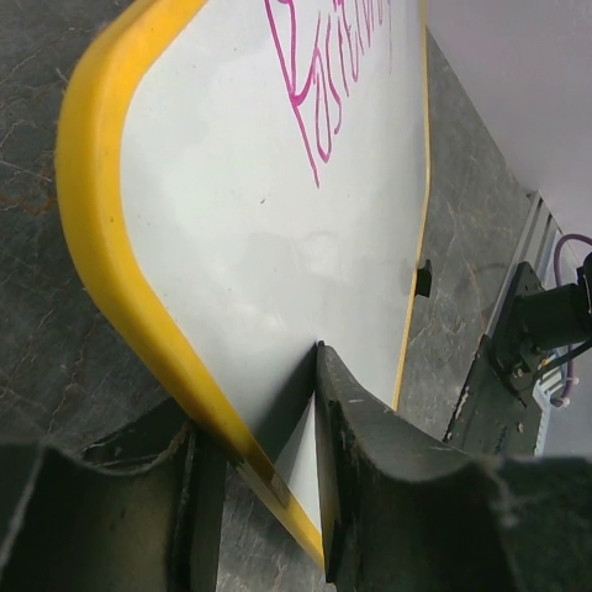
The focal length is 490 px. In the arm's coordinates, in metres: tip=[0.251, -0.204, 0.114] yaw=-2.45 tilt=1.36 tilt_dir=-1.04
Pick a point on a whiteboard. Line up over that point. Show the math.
Whiteboard: at (271, 151)
Spot straight below the gripper: (270, 360)
Gap right in the image ≈ -0.037 m
Gap up in the image ≈ 0.027 m
Image right, in the arm's axes = (cos(yaw), sin(yaw)) = (cos(-2.45), sin(-2.45)) = (-0.770, -0.638)
Image up, in the arm's axes = (-sin(yaw), cos(yaw)) = (0.638, -0.770)
Move = gap right * image right + gap up * image up = -0.037 * (-0.770, -0.638) + 0.027 * (0.638, -0.770) = (0.046, 0.003) m
Target = tip + move = (0.251, -0.204) + (0.046, 0.003) = (0.297, -0.201) m
Length of the move = sqrt(0.046^2 + 0.003^2) = 0.046 m
Lined up already (within 0.02 m)? 0.046 >= 0.02, so no
